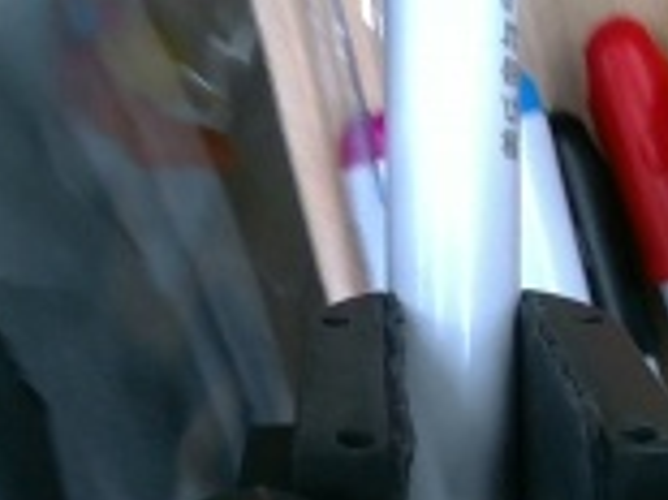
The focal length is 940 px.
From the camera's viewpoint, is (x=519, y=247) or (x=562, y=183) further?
(x=562, y=183)

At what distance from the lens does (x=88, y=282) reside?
22.2cm

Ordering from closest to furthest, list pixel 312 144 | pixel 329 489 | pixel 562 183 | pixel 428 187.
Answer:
pixel 329 489
pixel 428 187
pixel 562 183
pixel 312 144

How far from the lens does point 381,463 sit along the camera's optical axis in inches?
3.02

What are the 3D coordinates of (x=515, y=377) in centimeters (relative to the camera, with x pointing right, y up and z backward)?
(2.2, -1.5, -11.2)

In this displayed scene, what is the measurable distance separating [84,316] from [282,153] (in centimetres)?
6.5

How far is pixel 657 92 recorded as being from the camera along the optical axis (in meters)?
0.16

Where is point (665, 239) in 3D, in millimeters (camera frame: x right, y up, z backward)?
(57, 2, -159)

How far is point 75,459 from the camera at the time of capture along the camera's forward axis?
0.708ft

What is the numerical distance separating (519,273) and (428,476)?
1.11 inches

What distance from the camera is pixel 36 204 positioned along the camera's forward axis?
223mm

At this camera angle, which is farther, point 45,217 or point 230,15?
point 45,217

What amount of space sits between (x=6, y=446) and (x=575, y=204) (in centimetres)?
13.6

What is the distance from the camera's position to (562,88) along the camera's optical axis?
17.6cm

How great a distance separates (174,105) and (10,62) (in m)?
0.04

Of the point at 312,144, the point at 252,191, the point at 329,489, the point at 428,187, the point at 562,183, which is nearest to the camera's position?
the point at 329,489

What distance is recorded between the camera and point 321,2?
18.5 centimetres

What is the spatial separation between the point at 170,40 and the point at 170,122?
0.02 meters

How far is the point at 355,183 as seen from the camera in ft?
0.57

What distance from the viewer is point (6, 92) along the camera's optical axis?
8.93 inches

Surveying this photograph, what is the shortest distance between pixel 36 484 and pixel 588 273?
13.2 centimetres

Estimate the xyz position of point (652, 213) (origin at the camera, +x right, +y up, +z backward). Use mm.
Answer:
(55, 6, -160)

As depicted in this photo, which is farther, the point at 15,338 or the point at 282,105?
the point at 15,338
